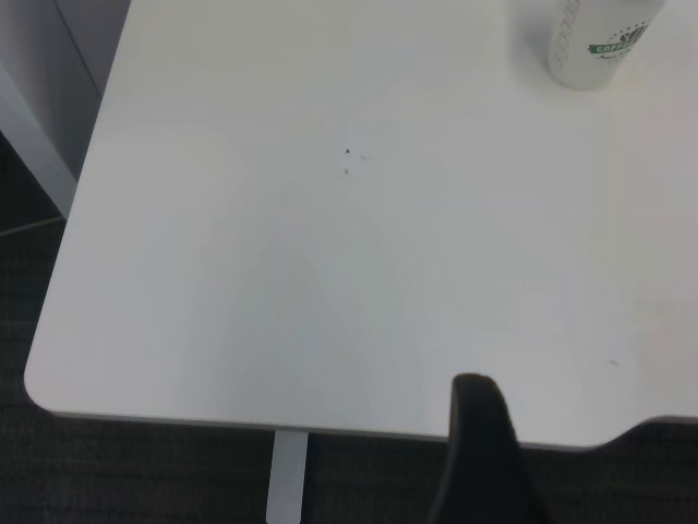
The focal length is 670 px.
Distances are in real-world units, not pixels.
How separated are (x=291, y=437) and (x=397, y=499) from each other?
228 millimetres

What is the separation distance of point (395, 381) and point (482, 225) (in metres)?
0.149

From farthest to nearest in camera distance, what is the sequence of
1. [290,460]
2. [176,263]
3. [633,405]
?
[290,460] > [176,263] > [633,405]

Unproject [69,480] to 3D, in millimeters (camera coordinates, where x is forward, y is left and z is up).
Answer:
(1259, 536, -394)

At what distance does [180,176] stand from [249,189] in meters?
0.059

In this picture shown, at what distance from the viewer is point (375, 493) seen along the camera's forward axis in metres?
1.246

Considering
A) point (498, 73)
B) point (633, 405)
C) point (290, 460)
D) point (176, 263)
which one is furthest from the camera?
point (290, 460)

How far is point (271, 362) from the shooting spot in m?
0.487

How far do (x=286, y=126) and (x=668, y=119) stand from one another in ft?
1.086

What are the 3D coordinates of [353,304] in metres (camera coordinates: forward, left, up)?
(0.508, 0.002, -0.026)

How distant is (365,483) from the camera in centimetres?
125.5

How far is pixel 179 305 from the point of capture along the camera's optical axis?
0.507 metres

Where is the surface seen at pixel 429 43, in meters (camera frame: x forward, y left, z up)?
(0.622, -0.067, 0.210)

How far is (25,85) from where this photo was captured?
556mm

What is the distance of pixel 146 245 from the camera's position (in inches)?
20.83

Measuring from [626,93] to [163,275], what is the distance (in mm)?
428

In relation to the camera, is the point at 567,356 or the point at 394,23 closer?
the point at 567,356

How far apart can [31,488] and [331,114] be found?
3.420 feet

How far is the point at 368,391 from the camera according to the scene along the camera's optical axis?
0.478 metres

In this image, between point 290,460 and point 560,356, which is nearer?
point 560,356

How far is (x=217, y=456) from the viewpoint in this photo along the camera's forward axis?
4.178 ft

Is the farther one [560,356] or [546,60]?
[546,60]

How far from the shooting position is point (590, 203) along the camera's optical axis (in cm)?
54.8
